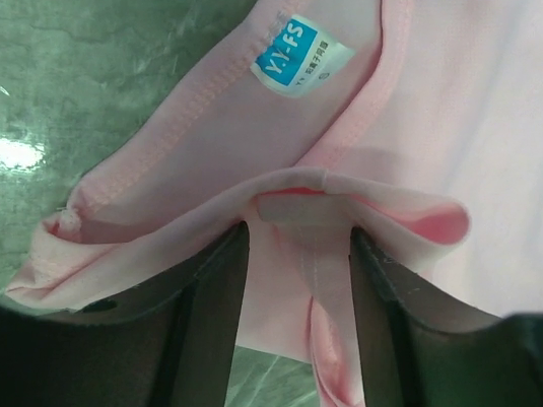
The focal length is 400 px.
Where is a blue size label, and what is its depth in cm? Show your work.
Position in the image: (280, 63)
Edge pixels: (269, 77), (305, 24)
Apparent span = sqrt((305 - 269)^2 + (77 - 24)^2) = 64 px
Physical span ≈ 2.1 cm
Distance from the camera = focal length * physical span / apparent span = 400 * 2.1 / 64 = 13.1 cm
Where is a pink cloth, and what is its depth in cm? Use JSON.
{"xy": [488, 89], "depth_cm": 19.1}
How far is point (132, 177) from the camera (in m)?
0.139
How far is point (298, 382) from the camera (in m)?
0.224
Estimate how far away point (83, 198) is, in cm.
13.6
